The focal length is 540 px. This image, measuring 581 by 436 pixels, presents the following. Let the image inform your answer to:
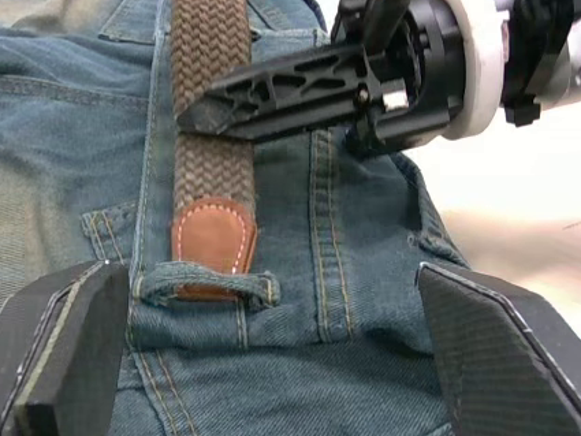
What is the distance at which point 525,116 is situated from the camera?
21.6 centimetres

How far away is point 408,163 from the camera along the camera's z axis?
9.84 inches

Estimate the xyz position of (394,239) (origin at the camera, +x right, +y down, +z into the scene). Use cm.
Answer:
(4.1, 0.9, 22.1)

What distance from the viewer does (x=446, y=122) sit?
0.651 ft

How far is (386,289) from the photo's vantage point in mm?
198

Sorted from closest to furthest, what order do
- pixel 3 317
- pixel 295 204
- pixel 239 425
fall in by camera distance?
pixel 3 317 < pixel 239 425 < pixel 295 204

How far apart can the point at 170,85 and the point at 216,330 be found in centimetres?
15.5

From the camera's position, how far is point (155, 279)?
18.9cm

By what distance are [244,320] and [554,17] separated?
0.14 m

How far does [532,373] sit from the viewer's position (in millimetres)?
66

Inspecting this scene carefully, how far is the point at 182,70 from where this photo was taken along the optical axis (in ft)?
0.75

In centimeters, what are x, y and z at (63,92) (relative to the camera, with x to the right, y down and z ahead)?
(-12.6, -7.0, 29.3)

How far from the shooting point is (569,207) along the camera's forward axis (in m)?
0.28

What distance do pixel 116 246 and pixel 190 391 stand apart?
7.6 centimetres

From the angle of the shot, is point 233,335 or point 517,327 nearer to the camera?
point 517,327

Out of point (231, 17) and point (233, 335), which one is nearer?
point (233, 335)

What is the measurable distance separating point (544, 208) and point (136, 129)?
20.9cm

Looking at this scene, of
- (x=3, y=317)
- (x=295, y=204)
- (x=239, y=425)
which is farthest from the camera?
(x=295, y=204)

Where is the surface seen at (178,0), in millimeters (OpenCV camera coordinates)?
(-51, -98, 246)

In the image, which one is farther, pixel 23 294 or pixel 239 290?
pixel 239 290

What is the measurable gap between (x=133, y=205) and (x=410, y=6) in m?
0.14

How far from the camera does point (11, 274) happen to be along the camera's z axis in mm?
201

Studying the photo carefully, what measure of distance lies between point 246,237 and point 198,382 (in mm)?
58
